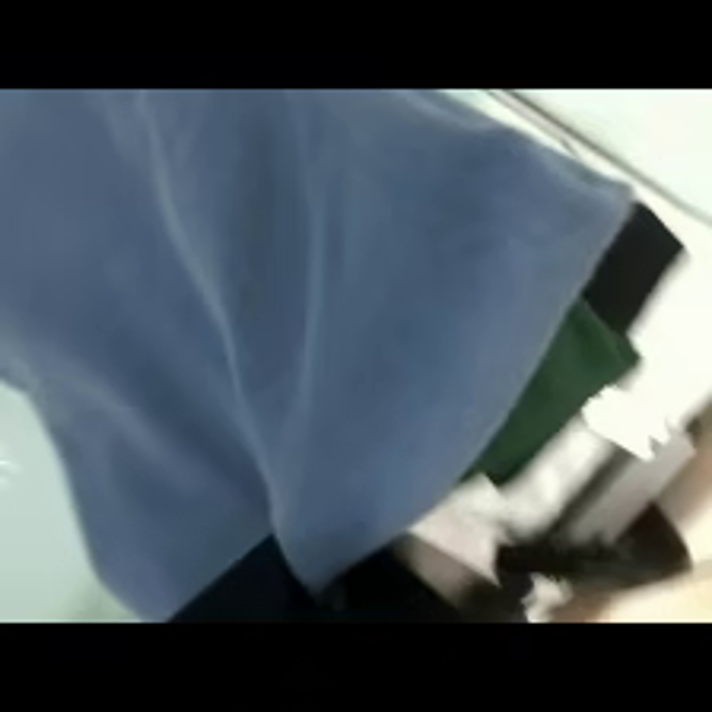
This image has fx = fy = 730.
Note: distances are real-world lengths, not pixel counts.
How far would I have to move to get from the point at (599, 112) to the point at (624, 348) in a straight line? 12.8 cm
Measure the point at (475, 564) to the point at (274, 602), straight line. 36.1 cm
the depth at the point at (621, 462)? 44.7 cm
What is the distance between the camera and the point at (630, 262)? 40.3 cm
